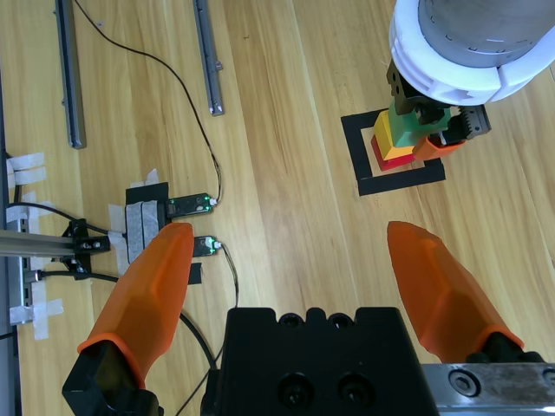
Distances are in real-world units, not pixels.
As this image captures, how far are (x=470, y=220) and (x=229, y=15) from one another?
1.321 feet

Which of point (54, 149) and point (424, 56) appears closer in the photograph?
point (424, 56)

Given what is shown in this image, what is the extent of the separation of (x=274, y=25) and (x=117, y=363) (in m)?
0.46

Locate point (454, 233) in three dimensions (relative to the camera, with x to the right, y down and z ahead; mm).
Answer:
(203, 21, 386)

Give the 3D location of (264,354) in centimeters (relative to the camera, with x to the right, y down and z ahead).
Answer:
(-0.3, 3.0, 7.2)

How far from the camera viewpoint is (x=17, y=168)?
448 mm

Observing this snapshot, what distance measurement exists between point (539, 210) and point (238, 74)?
394 mm

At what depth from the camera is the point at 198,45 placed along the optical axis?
0.45m

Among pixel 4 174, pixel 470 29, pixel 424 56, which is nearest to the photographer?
pixel 470 29

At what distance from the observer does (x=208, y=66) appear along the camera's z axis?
1.422 ft

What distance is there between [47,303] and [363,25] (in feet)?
1.75

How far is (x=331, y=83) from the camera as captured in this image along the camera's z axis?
426 mm

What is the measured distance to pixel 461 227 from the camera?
38.7cm

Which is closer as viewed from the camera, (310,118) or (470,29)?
(470,29)

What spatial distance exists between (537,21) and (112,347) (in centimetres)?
20.8

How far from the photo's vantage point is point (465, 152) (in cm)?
39.9

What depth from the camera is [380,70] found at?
0.42 meters

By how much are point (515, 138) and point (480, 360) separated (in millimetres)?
408

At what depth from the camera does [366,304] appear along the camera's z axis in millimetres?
384

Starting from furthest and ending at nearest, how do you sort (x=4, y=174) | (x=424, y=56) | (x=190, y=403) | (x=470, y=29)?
(x=4, y=174) > (x=190, y=403) > (x=424, y=56) > (x=470, y=29)

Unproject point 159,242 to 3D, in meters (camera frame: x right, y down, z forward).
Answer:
(-0.042, 0.010, 0.121)

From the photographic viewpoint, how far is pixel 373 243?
393 millimetres

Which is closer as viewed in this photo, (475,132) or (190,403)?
(475,132)
